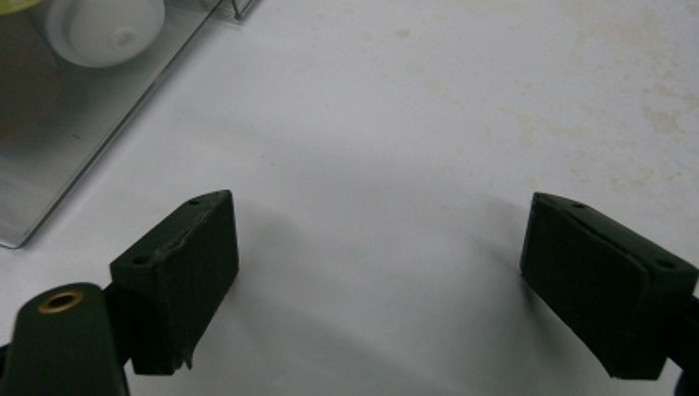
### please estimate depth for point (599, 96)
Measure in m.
about 0.137 m

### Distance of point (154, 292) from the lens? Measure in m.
about 0.061 m

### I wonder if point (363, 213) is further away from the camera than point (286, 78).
nope

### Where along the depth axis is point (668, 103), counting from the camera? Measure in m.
about 0.136 m

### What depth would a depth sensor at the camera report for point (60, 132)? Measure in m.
about 0.125 m

